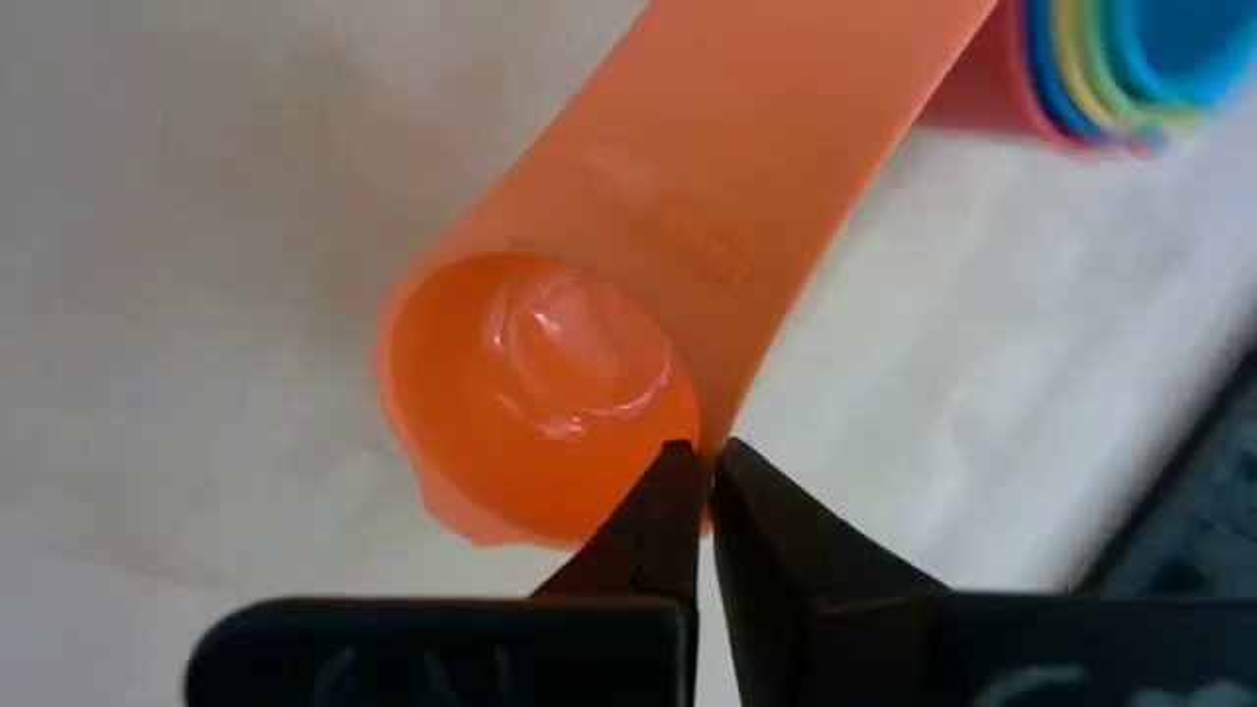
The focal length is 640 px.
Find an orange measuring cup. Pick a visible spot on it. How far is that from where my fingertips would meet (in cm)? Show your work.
Where the fingertips would meet: pixel (693, 466), depth ~ 10.9 cm
Orange measuring cup: pixel (582, 321), depth ~ 12.9 cm
Forward = object depth - fingertip depth = 12.9 - 10.9 = 2.0 cm
Right of the fingertips ~ -2.1 cm
Down from the fingertips ~ -2.6 cm
Total distance = sqrt(forward**2 + right**2 + down**2) = sqrt(2.0**2 + (-2.1)**2 + (-2.6)**2) = 3.9 cm
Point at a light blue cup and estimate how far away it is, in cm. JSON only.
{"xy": [1181, 42], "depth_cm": 13.6}
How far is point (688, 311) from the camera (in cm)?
9.5
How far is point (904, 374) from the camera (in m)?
0.225
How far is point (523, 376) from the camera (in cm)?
13.0
